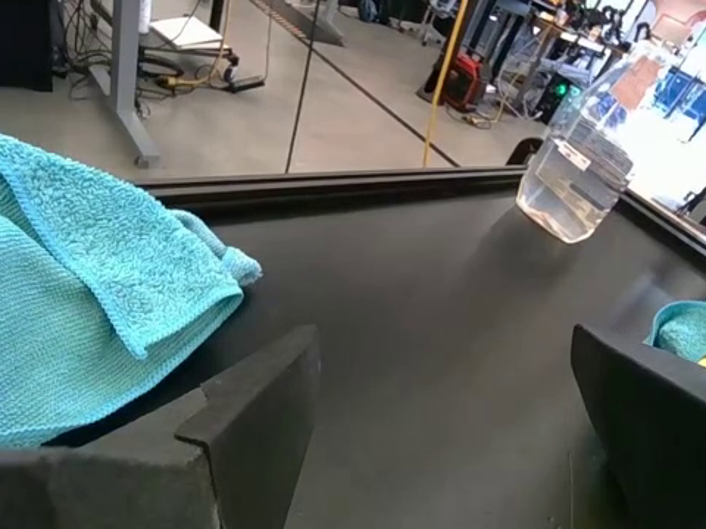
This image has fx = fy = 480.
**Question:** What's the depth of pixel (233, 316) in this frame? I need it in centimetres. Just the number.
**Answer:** 28.1

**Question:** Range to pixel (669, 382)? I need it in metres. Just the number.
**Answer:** 0.069

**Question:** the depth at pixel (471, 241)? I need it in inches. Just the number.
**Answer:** 17.7

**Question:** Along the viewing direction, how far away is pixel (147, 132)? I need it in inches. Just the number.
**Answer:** 79.5

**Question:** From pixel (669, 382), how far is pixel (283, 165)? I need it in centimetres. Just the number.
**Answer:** 221.3

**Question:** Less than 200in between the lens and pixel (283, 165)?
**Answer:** yes

